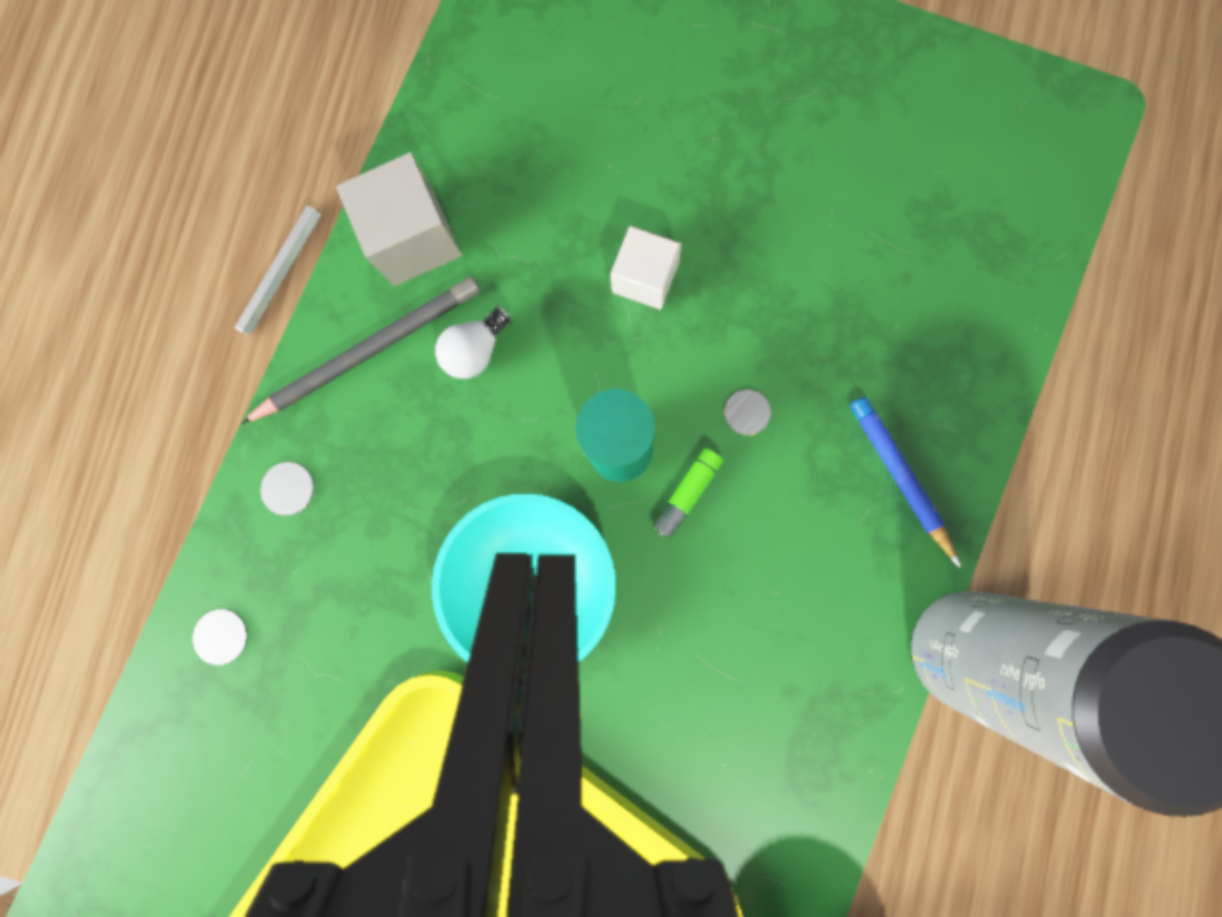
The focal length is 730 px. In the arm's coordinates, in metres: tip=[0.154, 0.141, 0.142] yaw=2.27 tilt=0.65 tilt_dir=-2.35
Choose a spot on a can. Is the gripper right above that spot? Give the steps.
Can: pixel (1085, 692)
Where the gripper would land if lowered vertically: (600, 559)
Error right in the image ≈ 0.143 m
Error up in the image ≈ -0.034 m
Image right, in the arm's axes = (cos(yaw), sin(yaw)) = (cos(2.27), sin(2.27)) = (-0.644, 0.765)
Image up, in the arm's axes = (-sin(yaw), cos(yaw)) = (-0.765, -0.644)
Move = error right · image right + error up · image up = 0.143 · (-0.644, 0.765) + (-0.034) · (-0.765, -0.644) = (-0.066, 0.131) m
Target = tip + move = (0.154, 0.141) + (-0.066, 0.131) = (0.088, 0.272) m
Length of the move = √((-0.066)² + 0.131²) = 0.147 m
Lined up (within 0.02 m)? 0.147 ≥ 0.02, so no
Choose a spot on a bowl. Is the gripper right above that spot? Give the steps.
Bowl: pixel (520, 533)
Where the gripper would land if lowered vertically: (600, 559)
Error right in the image ≈ -0.039 m
Error up in the image ≈ 0.012 m
Image right, in the arm's axes = (cos(yaw), sin(yaw)) = (cos(2.27), sin(2.27)) = (-0.644, 0.765)
Image up, in the arm's axes = (-sin(yaw), cos(yaw)) = (-0.765, -0.644)
Move = error right · image right + error up · image up = -0.039 · (-0.644, 0.765) + 0.012 · (-0.765, -0.644) = (0.016, -0.038) m
Target = tip + move = (0.154, 0.141) + (0.016, -0.038) = (0.170, 0.103) m
Length of the move = √(0.016² + (-0.038)²) = 0.041 m
Lined up (within 0.02 m)? 0.041 ≥ 0.02, so no
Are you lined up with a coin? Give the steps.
Coin: pixel (747, 411)
Where the gripper would land if lowered vertically: (600, 559)
Error right in the image ≈ 0.069 m
Error up in the image ≈ 0.069 m
Image right, in the arm's axes = (cos(yaw), sin(yaw)) = (cos(2.27), sin(2.27)) = (-0.644, 0.765)
Image up, in the arm's axes = (-sin(yaw), cos(yaw)) = (-0.765, -0.644)
Move = error right · image right + error up · image up = 0.069 · (-0.644, 0.765) + 0.069 · (-0.765, -0.644) = (-0.097, 0.008) m
Target = tip + move = (0.154, 0.141) + (-0.097, 0.008) = (0.057, 0.149) m
Length of the move = √((-0.097)² + 0.008²) = 0.097 m
Lined up (within 0.02 m)? 0.097 ≥ 0.02, so no
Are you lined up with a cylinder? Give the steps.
Cylinder: pixel (617, 434)
Where the gripper would land if lowered vertically: (600, 559)
Error right in the image ≈ 0.009 m
Error up in the image ≈ 0.048 m
Image right, in the arm's axes = (cos(yaw), sin(yaw)) = (cos(2.27), sin(2.27)) = (-0.644, 0.765)
Image up, in the arm's axes = (-sin(yaw), cos(yaw)) = (-0.765, -0.644)
Move = error right · image right + error up · image up = 0.009 · (-0.644, 0.765) + 0.048 · (-0.765, -0.644) = (-0.043, -0.024) m
Target = tip + move = (0.154, 0.141) + (-0.043, -0.024) = (0.111, 0.117) m
Length of the move = √((-0.043)² + (-0.024)²) = 0.049 m
Lined up (within 0.02 m)? 0.049 ≥ 0.02, so no
